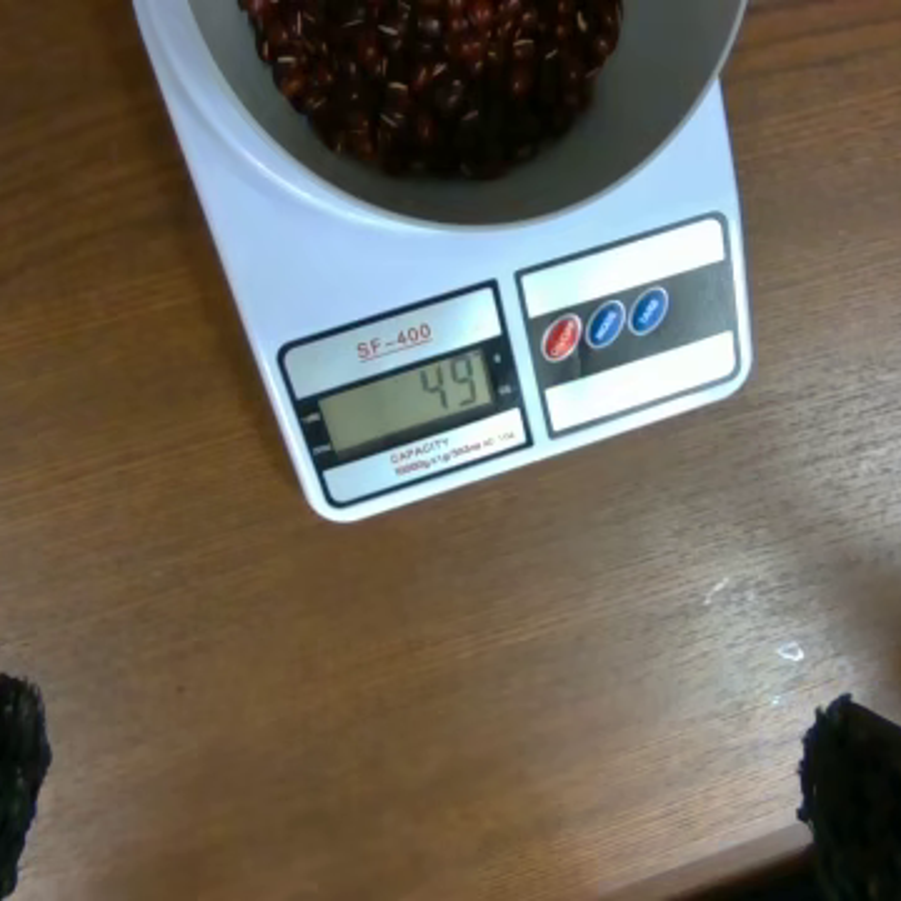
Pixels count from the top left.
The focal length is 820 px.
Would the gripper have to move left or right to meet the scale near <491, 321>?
Right
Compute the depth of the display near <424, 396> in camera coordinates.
24.9 centimeters
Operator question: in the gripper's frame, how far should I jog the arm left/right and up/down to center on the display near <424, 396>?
Left: 0.4 centimeters, down: 2.2 centimeters
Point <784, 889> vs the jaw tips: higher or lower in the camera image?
Lower
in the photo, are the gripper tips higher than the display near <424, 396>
No
